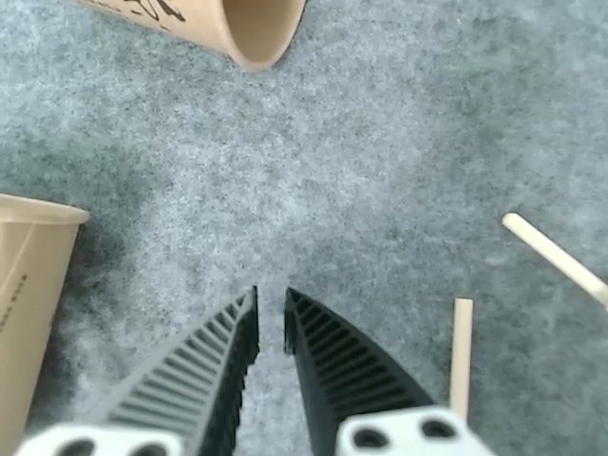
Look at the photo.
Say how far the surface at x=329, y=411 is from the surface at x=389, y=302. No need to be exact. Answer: Approximately 0.07m.
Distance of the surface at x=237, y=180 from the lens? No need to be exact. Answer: Approximately 0.16m.
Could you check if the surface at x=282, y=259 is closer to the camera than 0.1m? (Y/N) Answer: N.
